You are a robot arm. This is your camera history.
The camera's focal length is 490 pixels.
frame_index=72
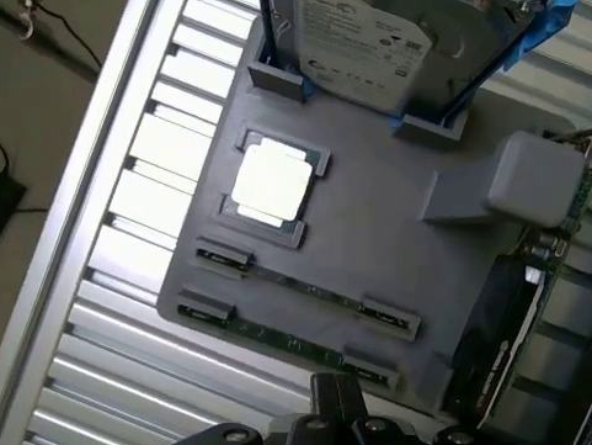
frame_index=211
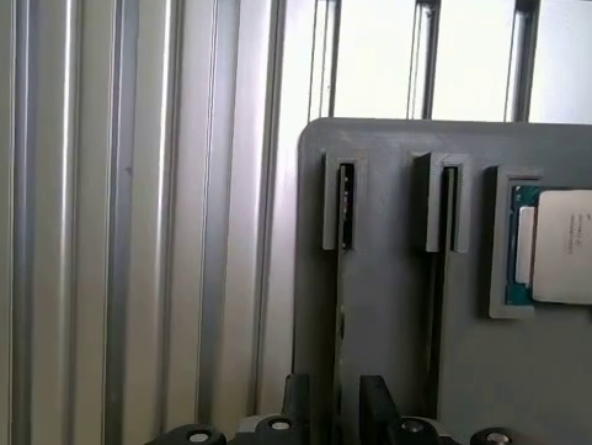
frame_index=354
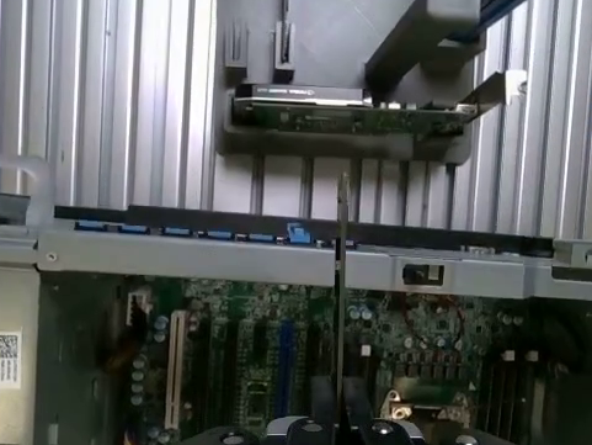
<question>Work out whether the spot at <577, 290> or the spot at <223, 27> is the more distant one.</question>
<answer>spot at <223, 27></answer>
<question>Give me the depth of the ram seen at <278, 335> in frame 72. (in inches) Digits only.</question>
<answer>12.1</answer>
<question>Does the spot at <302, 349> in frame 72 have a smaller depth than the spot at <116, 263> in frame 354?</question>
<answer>Nope</answer>
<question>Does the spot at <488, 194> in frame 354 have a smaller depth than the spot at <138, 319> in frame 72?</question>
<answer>Nope</answer>
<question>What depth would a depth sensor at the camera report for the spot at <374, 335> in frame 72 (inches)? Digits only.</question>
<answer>12.1</answer>
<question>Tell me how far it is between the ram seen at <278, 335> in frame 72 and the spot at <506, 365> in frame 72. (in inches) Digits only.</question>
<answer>5.4</answer>
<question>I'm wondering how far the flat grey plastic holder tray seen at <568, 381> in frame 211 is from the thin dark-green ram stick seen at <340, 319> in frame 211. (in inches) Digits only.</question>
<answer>3.9</answer>
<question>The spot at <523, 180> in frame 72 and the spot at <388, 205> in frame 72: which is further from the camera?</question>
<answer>spot at <388, 205> in frame 72</answer>
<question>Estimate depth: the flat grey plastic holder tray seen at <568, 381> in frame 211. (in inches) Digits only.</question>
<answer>7.6</answer>
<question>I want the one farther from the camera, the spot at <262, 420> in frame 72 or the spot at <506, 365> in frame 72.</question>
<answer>spot at <262, 420> in frame 72</answer>
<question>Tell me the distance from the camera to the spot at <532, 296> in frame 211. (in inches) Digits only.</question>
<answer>7.1</answer>
